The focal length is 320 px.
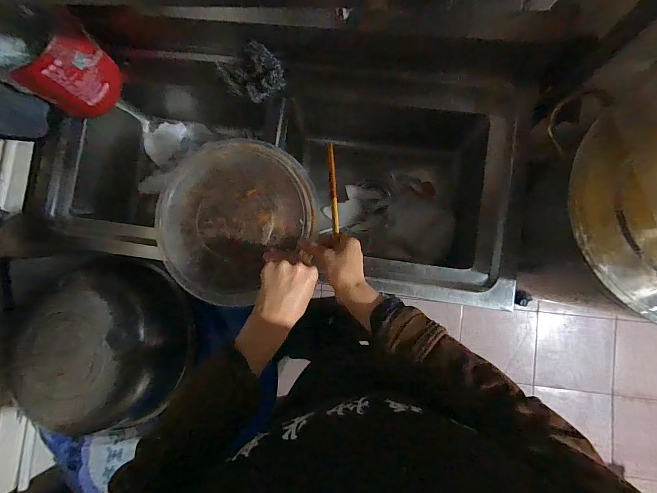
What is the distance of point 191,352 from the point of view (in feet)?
2.33

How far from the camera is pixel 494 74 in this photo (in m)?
0.67

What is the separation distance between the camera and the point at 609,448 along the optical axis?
4.493ft

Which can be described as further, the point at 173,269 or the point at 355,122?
the point at 355,122

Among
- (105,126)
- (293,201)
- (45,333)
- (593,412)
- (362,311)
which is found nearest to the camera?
(362,311)

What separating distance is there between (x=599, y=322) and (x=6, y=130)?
2014 mm

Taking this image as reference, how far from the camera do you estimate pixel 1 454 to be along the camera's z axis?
731mm

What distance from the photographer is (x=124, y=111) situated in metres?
0.82

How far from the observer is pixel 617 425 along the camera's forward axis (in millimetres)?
1377

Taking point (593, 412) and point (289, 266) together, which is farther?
point (593, 412)

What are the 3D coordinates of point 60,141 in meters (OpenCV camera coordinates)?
(-0.584, -0.229, 0.703)

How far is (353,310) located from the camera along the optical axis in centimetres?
44.1

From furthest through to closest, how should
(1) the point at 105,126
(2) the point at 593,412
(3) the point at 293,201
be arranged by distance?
(2) the point at 593,412
(1) the point at 105,126
(3) the point at 293,201

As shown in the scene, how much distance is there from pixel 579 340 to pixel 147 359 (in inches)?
64.54

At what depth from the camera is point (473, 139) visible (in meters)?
0.74

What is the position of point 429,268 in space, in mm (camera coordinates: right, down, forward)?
(196, 43, 628)

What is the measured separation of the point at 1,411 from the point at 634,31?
4.570 ft

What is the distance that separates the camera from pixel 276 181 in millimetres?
540

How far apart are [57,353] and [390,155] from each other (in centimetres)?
82.0

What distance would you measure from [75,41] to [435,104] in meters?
0.71

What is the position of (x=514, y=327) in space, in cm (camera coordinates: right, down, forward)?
(80.9, 35.1, 140.1)

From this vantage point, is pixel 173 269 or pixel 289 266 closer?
pixel 289 266

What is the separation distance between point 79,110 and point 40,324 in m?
0.44
